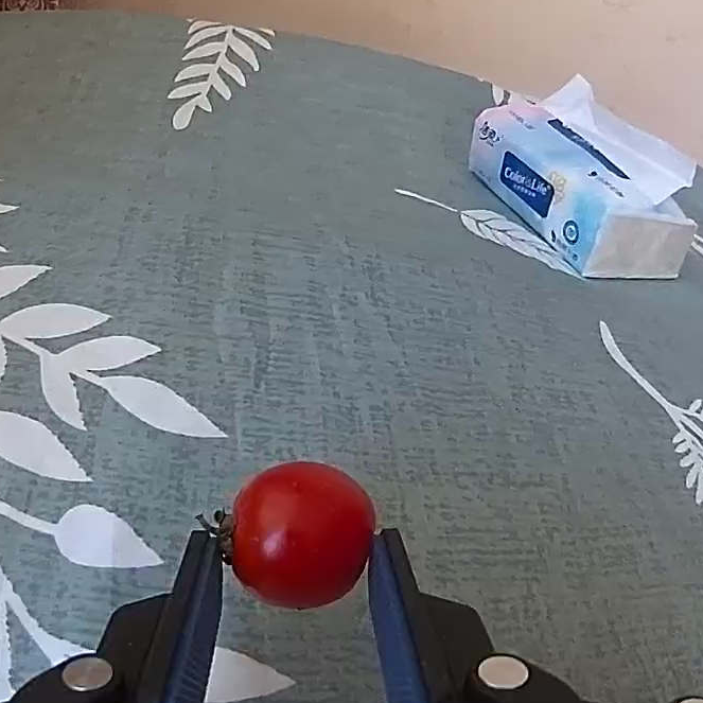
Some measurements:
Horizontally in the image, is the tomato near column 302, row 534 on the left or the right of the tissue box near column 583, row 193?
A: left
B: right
A
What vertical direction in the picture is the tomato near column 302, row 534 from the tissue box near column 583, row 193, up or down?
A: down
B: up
A
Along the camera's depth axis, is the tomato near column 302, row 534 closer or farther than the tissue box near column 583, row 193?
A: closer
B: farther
A
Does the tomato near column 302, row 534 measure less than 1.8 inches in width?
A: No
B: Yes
B
